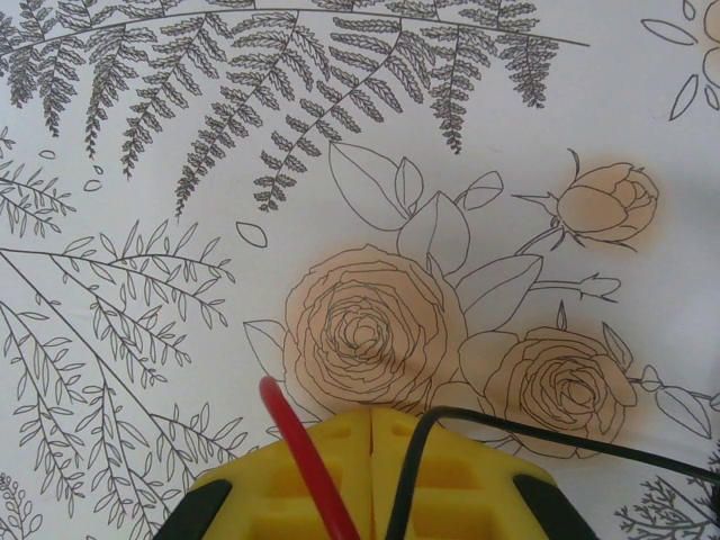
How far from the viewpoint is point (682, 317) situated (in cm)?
8.5

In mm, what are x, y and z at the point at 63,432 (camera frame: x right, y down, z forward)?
(-75, 41, 109)

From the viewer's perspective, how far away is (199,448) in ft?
0.334

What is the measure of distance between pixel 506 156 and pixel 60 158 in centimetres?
11.3

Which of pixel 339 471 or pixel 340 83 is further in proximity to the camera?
pixel 340 83

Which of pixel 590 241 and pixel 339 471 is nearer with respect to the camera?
pixel 339 471

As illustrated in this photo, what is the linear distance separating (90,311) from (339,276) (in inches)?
2.56

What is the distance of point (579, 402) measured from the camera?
0.088 meters

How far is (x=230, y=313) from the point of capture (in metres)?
0.103

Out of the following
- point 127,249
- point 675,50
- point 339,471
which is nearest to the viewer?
point 339,471

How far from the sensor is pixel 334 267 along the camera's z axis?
0.324 ft

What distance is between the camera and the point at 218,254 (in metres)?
0.104

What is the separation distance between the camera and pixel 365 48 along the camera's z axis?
0.101 m

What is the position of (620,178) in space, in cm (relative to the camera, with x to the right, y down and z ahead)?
(5.3, -1.9, 8.9)

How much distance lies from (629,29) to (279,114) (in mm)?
78

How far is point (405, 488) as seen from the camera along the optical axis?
61 millimetres

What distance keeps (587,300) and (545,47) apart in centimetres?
5.5
